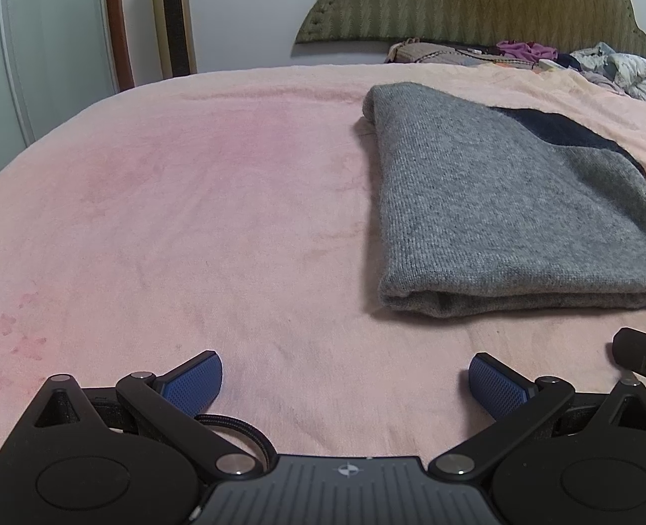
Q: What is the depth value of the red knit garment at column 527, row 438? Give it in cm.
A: No red knit garment visible
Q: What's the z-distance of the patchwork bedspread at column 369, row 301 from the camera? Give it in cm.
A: Not in this picture
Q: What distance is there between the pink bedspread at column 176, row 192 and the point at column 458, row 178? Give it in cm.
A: Roughly 21.1 cm
